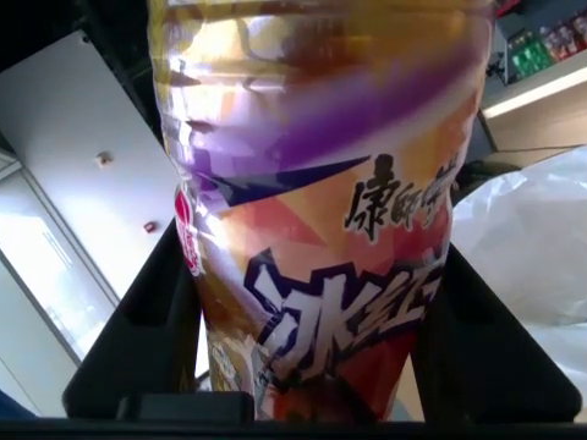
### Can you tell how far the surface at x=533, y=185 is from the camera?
About 50 cm.

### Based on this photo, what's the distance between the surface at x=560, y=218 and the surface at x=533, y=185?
About 6 cm.

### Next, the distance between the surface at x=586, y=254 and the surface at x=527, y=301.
About 9 cm.

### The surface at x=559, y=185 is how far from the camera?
About 49 cm.

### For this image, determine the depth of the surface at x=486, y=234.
About 52 cm.

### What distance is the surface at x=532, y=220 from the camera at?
About 52 cm.

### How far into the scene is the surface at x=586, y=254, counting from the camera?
About 50 cm.

